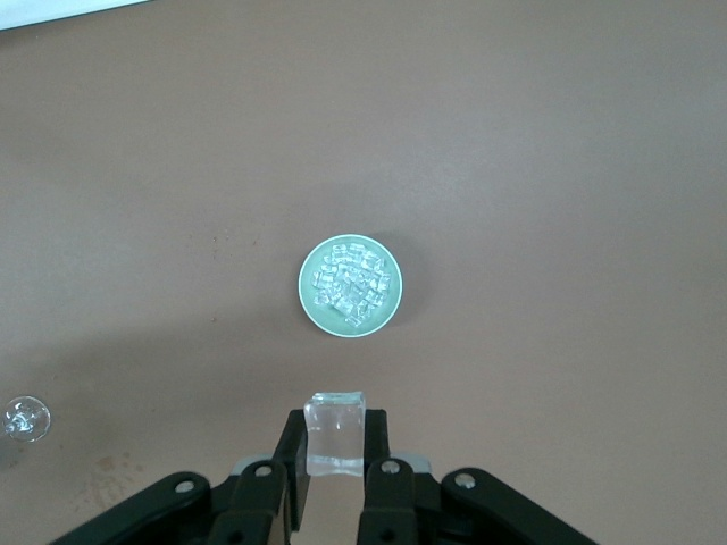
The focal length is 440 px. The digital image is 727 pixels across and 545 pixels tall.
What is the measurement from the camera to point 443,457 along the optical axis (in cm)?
64.1

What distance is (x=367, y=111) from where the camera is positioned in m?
0.60

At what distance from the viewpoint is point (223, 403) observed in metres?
0.64

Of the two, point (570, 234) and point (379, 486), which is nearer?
point (379, 486)

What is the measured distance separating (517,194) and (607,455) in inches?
15.86

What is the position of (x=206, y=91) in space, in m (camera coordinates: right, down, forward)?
(-0.220, -0.252, 0.602)

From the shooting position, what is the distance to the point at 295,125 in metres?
0.60

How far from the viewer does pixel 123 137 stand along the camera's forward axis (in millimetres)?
610

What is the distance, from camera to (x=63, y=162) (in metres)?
0.61

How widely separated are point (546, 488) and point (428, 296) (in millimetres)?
337

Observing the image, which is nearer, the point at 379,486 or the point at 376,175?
the point at 379,486

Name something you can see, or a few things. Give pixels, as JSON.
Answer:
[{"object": "single clear cube", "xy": [337, 434]}]

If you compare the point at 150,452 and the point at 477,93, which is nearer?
the point at 477,93

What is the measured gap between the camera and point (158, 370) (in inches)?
25.16

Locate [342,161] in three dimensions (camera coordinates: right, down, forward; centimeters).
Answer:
(-3.3, -15.5, 60.7)

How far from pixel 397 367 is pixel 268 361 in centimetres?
18.5

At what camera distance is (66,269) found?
628 mm

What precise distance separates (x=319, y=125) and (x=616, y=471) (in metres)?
0.66
